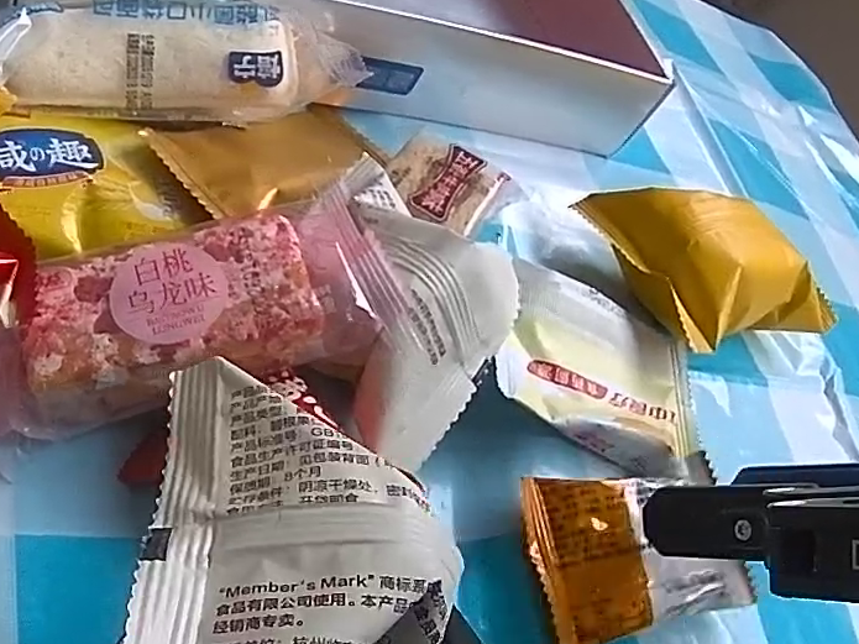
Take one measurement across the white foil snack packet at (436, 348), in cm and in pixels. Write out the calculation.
Physical size ≈ 5.6 cm
Opposite edges: (432, 450), (441, 226)
Size in pixels = sqrt((441 - 432)^2 + (450 - 226)^2) = 224 px
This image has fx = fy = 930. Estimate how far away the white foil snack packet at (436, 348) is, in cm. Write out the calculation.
Distance from the camera = focal length * physical size / size in pixels = 930 * 5.6 / 224 = 23.2 cm
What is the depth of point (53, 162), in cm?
22.7
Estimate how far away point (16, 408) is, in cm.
20.0
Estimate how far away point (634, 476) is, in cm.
26.9
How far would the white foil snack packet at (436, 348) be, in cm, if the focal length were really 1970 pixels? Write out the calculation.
Distance from the camera = focal length * physical size / size in pixels = 1970 * 5.6 / 224 = 49.2 cm
